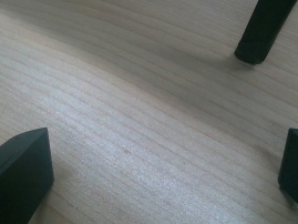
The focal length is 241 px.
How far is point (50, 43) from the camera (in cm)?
12.7
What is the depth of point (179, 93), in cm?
11.4
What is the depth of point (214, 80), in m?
0.12
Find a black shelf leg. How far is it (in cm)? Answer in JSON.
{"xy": [264, 25], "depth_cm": 10.4}
